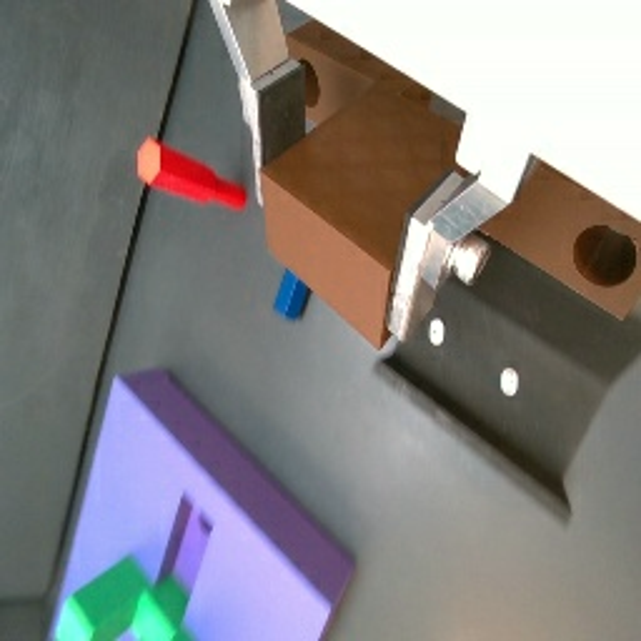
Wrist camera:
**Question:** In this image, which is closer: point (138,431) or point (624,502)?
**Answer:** point (624,502)

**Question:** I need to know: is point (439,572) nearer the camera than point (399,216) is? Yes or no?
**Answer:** no

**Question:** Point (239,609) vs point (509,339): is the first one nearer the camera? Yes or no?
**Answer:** no

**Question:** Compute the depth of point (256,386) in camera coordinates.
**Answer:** roughly 34.3cm

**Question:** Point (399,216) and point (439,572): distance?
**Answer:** roughly 22.0cm

